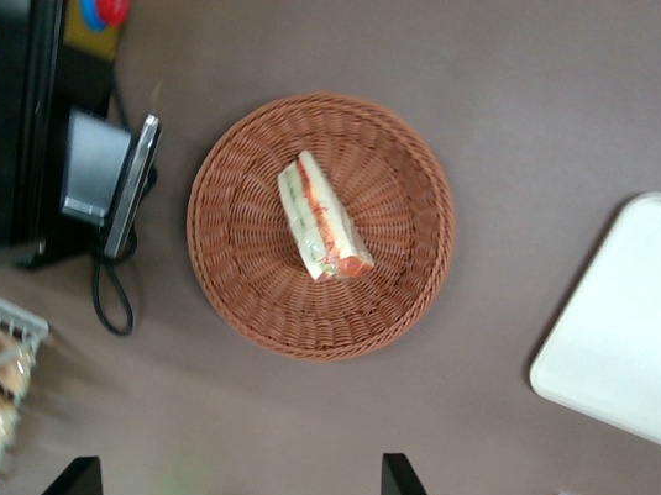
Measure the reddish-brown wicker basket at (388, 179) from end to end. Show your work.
Actual size: about 29.1 cm
Edges: (227, 133), (414, 321)
Size in the image = sqrt((414 - 227)^2 + (321 - 133)^2) = 265 px
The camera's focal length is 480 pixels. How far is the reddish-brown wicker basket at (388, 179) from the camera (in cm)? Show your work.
Distance = focal length * actual size / size in the image = 480 * 29.1 / 265 = 52.7 cm
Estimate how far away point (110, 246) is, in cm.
52.3
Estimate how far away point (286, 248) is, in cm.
57.8
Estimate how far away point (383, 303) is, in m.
0.577
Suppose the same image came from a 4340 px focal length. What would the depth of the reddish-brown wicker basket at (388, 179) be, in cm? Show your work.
Distance = focal length * actual size / size in the image = 4340 * 29.1 / 265 = 476.6 cm
